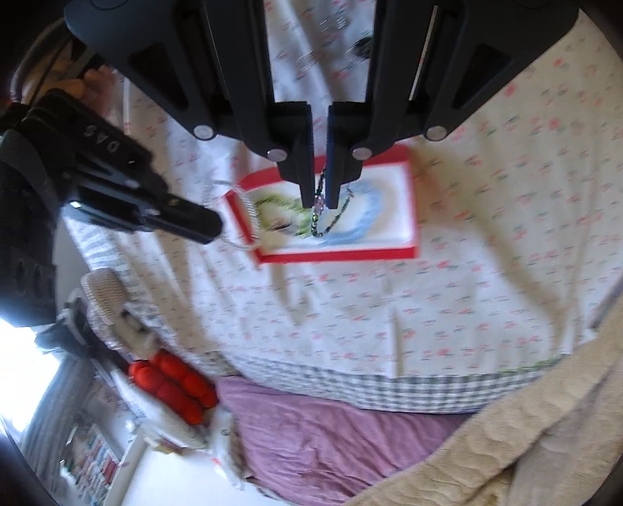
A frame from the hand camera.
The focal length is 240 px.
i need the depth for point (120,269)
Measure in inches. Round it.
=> Roughly 18 inches.
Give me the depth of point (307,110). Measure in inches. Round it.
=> Its depth is about 3 inches.
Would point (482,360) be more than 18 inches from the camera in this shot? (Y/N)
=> N.
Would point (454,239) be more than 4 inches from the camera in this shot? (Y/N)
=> Y.
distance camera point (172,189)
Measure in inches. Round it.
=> Approximately 12 inches.
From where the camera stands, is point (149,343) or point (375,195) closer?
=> It looks like point (375,195) is nearer.
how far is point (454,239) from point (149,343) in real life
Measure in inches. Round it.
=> About 37 inches, straight-line.
